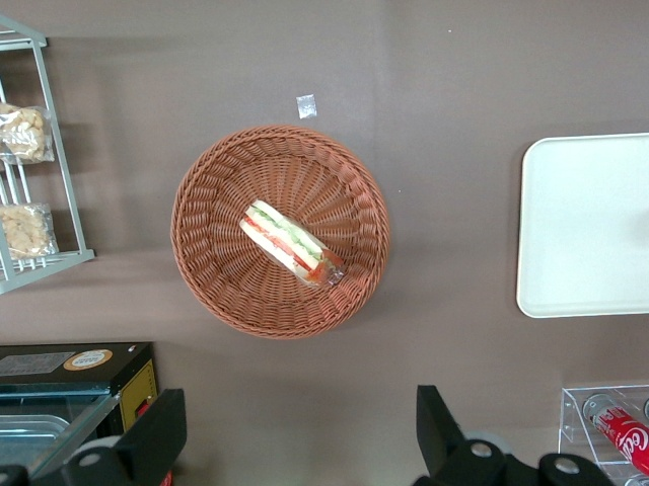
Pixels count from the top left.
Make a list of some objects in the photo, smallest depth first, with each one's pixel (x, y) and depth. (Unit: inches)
- wrapped sandwich: [284, 240]; 19.6 in
- packaged bread: [25, 137]; 20.3 in
- black yellow box: [33, 379]; 20.7 in
- packaged bread: [27, 229]; 21.0 in
- red soda bottle: [631, 437]; 21.6 in
- brown wicker basket: [307, 175]; 22.0 in
- white tray: [584, 237]; 22.5 in
- gray wire rack: [14, 186]; 22.6 in
- clear plastic bin: [577, 435]; 25.0 in

